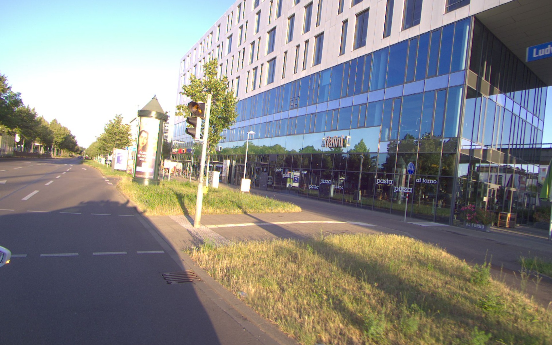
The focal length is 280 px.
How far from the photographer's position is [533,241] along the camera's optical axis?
12.4 m

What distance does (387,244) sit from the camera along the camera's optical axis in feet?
24.5

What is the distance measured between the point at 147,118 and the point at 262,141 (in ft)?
53.1

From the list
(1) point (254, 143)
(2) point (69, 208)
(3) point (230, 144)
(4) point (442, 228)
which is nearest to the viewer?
(2) point (69, 208)

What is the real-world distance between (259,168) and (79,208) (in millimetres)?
23068

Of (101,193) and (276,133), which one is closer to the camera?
(101,193)

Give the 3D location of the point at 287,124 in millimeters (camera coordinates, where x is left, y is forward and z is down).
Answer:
(-1048, 27777, -5265)

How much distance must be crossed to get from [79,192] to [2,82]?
67.4ft

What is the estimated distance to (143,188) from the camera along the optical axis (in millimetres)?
14395

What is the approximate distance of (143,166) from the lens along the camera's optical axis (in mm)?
16531

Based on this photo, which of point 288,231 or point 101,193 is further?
point 101,193

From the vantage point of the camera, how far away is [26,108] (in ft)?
131

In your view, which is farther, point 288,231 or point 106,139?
point 106,139

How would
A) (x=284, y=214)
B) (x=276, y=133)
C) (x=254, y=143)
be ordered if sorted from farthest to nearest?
(x=254, y=143), (x=276, y=133), (x=284, y=214)

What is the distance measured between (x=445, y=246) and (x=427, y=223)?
674 cm

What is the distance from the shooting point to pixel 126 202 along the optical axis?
456 inches

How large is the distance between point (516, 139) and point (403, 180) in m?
12.4

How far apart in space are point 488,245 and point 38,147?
82.4m

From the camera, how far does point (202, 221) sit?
8610 millimetres

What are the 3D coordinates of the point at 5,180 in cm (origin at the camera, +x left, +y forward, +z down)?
(1371, 1433, 4)

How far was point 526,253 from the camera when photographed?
918 cm

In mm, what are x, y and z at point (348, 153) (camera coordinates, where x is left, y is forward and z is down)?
(-5277, 21048, -1920)

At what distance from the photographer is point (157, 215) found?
9016mm
